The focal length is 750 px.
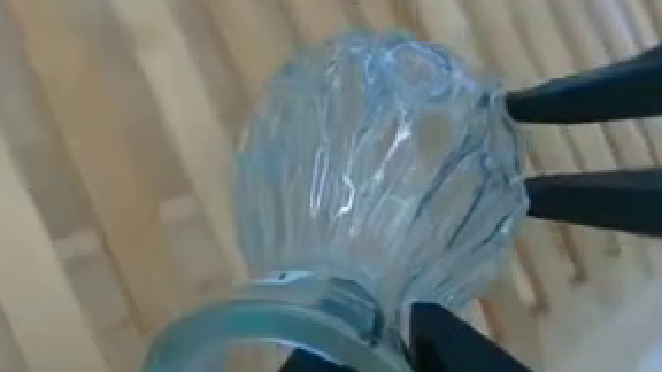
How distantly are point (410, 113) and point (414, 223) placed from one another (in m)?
0.022

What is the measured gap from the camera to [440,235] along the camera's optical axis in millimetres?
129

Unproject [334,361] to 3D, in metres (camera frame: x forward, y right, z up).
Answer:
(0.084, 0.000, -0.020)

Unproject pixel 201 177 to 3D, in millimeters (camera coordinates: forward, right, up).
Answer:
(196, -34, 2)

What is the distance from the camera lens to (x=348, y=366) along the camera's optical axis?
0.272 ft

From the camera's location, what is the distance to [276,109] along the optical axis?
13.5 centimetres

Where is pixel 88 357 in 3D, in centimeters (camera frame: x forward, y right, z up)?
(15.9, -5.3, -3.7)

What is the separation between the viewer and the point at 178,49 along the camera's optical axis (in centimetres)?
20.4

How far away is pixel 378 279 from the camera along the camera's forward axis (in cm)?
12.0

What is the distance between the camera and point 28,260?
0.158 metres

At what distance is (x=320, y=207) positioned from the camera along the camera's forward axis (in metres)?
0.124

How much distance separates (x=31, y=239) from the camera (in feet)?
0.524

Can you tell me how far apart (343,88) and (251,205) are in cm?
2.7

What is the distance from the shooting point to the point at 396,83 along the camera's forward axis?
0.462 ft
